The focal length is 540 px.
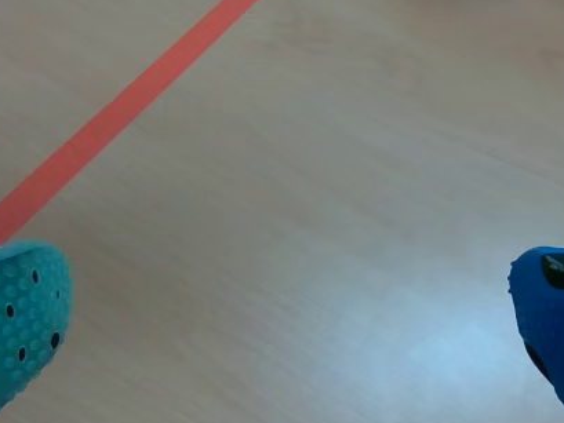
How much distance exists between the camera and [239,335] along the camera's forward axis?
0.949 feet

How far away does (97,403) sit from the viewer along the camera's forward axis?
26.7 cm

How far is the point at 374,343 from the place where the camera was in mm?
291

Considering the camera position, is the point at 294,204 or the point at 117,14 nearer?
the point at 294,204

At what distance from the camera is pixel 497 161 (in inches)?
14.44

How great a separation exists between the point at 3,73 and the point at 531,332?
0.368 metres

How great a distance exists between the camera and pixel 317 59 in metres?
0.402

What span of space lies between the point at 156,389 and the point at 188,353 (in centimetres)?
2.3

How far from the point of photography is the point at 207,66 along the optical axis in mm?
388

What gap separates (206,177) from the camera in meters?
0.340

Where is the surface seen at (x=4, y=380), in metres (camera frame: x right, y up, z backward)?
(-0.048, -0.030, -0.096)

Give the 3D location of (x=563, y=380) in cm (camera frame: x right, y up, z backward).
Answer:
(5.1, -3.0, -9.0)

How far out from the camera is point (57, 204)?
1.059 ft

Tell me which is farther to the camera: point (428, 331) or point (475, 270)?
point (475, 270)

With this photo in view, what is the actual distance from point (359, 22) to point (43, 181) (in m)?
0.256

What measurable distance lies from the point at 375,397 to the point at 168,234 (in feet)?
0.484

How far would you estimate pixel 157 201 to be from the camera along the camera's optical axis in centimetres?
32.9

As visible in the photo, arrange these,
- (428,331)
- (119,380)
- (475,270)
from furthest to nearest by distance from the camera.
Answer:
(475,270), (428,331), (119,380)

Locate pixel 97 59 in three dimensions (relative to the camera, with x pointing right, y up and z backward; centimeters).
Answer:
(-12.2, 10.1, -38.3)

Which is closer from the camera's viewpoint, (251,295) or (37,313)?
(37,313)

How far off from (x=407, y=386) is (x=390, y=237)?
0.092m

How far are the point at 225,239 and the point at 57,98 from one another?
0.146 meters

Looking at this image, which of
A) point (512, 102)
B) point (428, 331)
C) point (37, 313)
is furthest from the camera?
point (512, 102)
